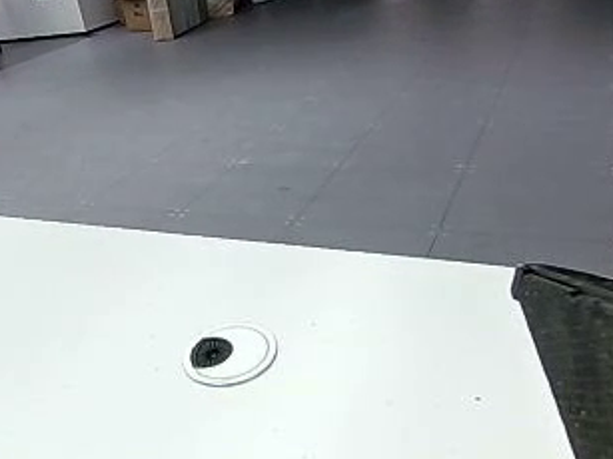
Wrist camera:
the spot at x=194, y=396 depth: 33.3 centimeters
camera range to the spot at x=460, y=380: 32.8 centimeters
which farther the spot at x=234, y=324 vs the spot at x=128, y=250: The spot at x=128, y=250
the spot at x=606, y=388 depth estimate: 8.1 centimeters
the spot at x=332, y=346 z distance from camera: 36.2 centimeters
direct distance the spot at x=606, y=388–the spot at x=234, y=324: 32.1 centimeters
Euclidean the spot at x=162, y=394–the spot at x=128, y=250: 18.9 centimeters
the spot at x=332, y=346–the spot at x=460, y=380 distance: 7.2 centimeters
